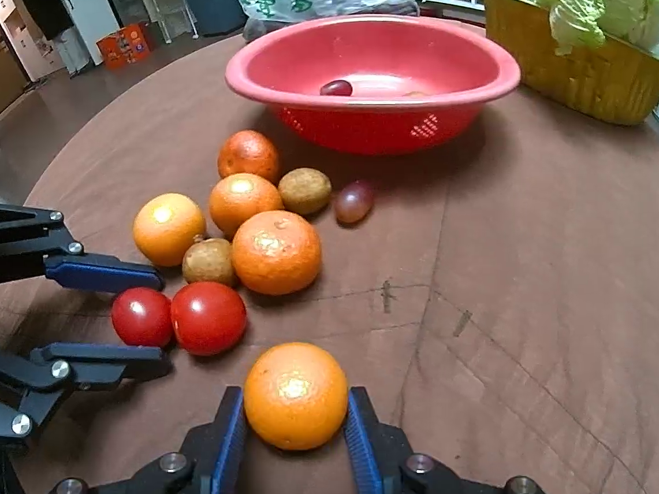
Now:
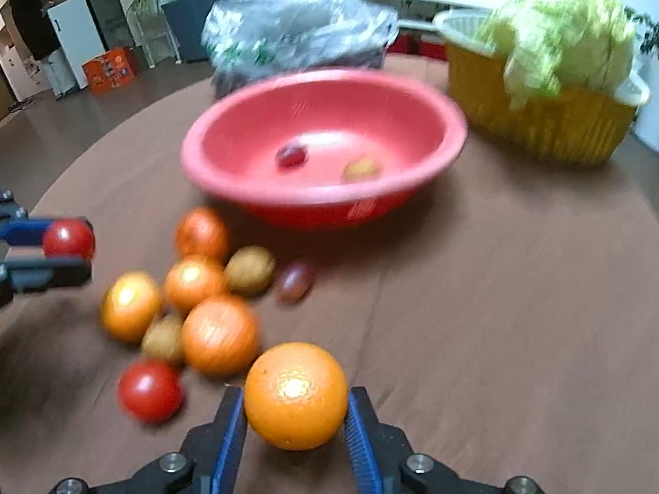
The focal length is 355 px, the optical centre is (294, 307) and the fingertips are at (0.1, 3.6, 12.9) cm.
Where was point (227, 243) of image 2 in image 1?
[277, 165]
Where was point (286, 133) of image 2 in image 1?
[330, 70]
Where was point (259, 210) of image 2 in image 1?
[314, 123]
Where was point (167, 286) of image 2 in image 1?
[212, 202]
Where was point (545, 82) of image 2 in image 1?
[591, 27]
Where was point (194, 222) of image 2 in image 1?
[240, 142]
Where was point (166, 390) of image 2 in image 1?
[221, 314]
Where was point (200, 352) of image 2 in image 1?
[255, 266]
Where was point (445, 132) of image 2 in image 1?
[500, 66]
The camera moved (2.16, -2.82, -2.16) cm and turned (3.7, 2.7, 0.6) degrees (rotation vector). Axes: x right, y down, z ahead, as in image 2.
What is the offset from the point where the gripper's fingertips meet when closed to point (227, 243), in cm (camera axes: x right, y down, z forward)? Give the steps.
In image 1: (277, 165)
Lens distortion: too large to triangulate
Estimated depth ≈ 21.3 cm
Right of the camera = (x - centre x) · depth / focal length = (227 - 294) · 21.3 / 355 = -4.0 cm
Down from the camera = (y - centre y) · depth / focal length = (243 - 307) · 21.3 / 355 = -3.8 cm
Offset = (right, down, depth) - fingertips = (-4.0, -3.8, 21.3) - (0.1, 3.6, 12.9) = (-4.1, -7.4, 8.4) cm
Is that point where the fingertips would close? no
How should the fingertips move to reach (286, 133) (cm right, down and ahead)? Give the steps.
In image 1: (330, 70)
Lens distortion: too large to triangulate
Estimated depth ≈ 28.9 cm
Right of the camera ≈ -0.7 cm
Down from the camera ≈ -15.5 cm
Offset = (right, down, depth) - fingertips = (-0.7, -15.5, 28.9) - (0.1, 3.6, 12.9) = (-0.8, -19.1, 16.0) cm
Is that point where the fingertips would close? no
